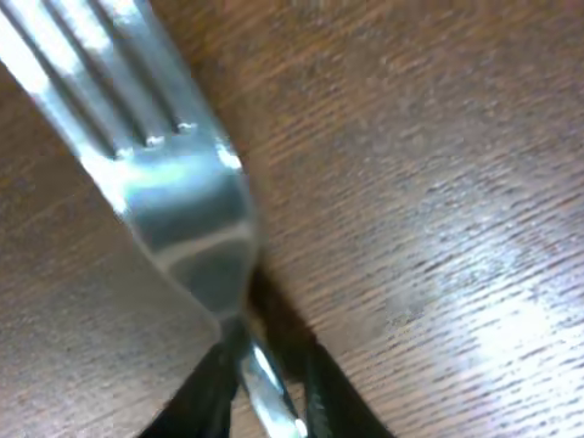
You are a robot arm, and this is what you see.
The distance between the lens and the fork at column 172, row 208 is 80 millimetres.
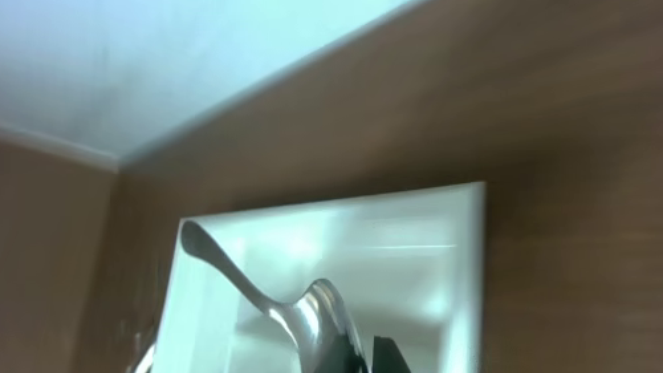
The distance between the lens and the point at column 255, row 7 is 463 millimetres.
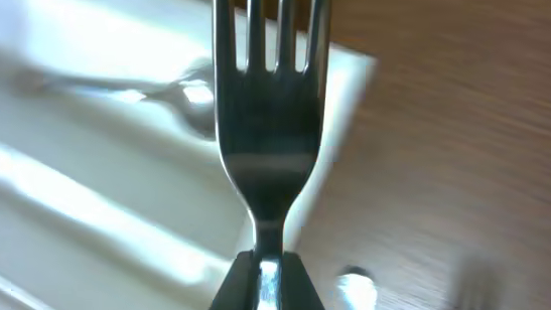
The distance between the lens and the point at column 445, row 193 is 178 millimetres.
